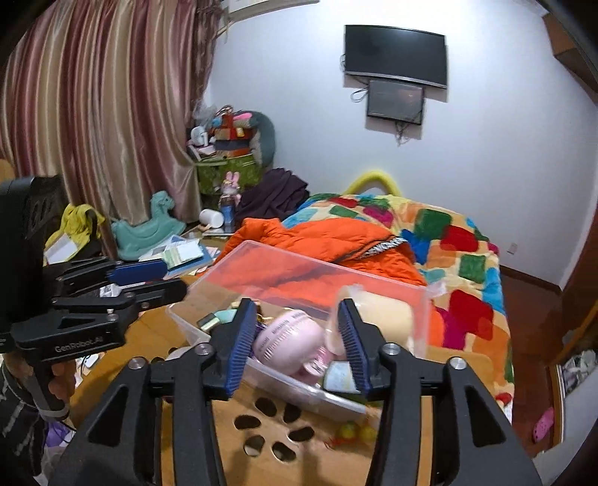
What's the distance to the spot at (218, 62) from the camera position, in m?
That's 1.58 metres.

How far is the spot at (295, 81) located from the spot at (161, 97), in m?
It's about 1.08 metres.

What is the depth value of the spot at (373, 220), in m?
I'd say 0.84 metres.

